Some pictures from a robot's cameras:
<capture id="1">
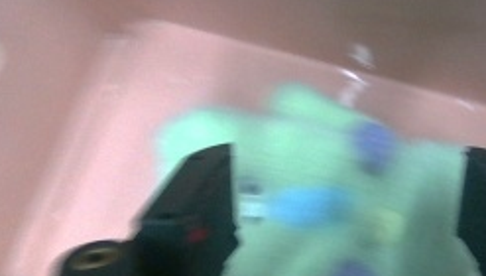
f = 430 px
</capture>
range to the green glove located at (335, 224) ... 14 cm
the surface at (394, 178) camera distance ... 14 cm
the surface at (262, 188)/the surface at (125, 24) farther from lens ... the surface at (125, 24)
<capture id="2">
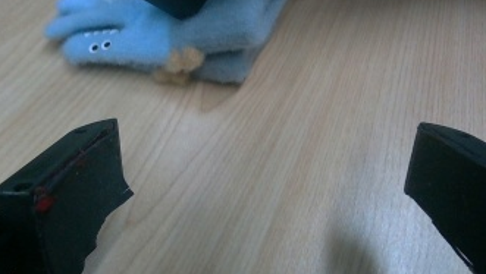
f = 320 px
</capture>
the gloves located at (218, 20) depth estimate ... 14 cm
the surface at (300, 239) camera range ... 12 cm
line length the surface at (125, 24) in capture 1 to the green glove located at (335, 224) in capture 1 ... 17 cm
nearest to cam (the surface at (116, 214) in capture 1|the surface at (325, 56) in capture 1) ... the surface at (325, 56) in capture 1
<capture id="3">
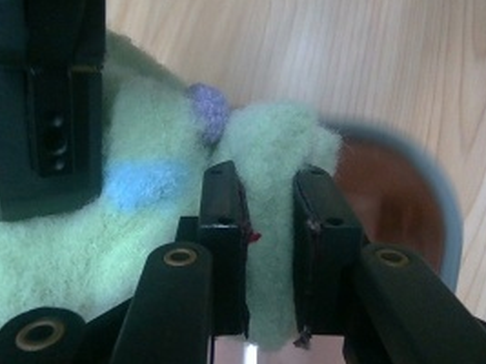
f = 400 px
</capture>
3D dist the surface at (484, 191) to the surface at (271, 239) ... 15 cm
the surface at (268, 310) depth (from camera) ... 9 cm
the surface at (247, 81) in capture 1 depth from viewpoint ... 21 cm
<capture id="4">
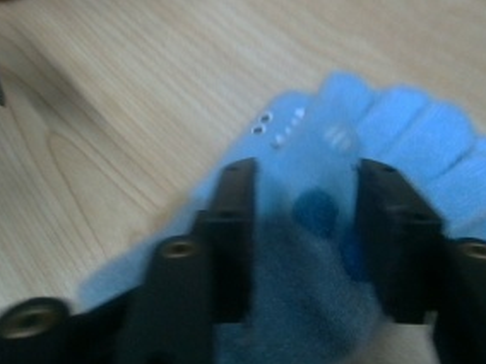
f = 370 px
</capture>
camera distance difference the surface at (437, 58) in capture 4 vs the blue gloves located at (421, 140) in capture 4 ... 4 cm
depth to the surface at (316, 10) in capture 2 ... 20 cm
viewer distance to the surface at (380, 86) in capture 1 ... 18 cm
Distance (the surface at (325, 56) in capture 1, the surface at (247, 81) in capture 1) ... 4 cm
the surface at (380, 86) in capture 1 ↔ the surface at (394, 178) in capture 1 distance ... 6 cm
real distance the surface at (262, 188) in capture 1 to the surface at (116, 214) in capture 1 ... 11 cm
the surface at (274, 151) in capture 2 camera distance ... 14 cm
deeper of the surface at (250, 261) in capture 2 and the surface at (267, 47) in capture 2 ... the surface at (267, 47) in capture 2
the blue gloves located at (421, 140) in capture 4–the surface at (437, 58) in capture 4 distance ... 7 cm
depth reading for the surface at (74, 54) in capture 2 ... 16 cm
